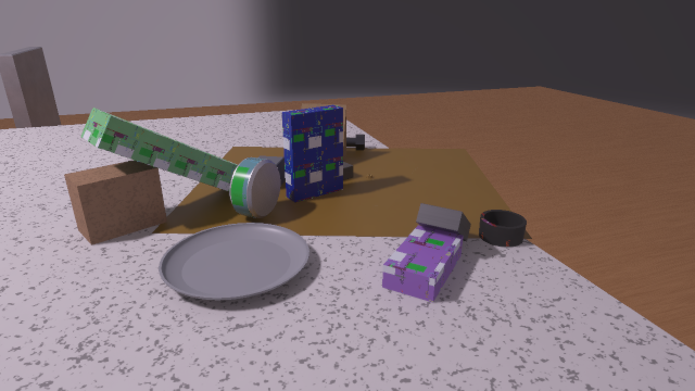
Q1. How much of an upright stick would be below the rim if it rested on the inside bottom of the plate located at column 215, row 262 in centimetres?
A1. 1.2

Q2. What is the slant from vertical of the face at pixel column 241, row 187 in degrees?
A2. 21

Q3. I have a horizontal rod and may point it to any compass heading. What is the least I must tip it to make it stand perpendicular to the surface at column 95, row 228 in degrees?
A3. 0

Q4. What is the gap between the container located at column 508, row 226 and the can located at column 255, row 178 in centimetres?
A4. 29.1

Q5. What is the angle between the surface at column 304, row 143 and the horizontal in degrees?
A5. 90

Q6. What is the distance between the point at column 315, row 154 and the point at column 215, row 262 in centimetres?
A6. 24.4

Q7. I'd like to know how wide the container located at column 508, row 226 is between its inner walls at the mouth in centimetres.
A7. 4.8

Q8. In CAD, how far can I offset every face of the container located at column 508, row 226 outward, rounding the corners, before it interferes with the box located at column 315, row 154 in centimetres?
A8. 24.1

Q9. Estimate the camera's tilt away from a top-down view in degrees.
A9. 67

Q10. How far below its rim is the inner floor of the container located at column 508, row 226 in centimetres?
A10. 2.1

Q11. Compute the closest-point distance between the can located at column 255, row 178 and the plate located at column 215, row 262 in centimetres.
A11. 2.2

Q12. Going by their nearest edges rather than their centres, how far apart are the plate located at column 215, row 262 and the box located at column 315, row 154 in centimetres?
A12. 11.0

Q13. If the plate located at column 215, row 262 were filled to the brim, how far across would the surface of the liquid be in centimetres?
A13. 16.3

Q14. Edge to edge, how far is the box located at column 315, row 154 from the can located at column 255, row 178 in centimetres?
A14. 2.2

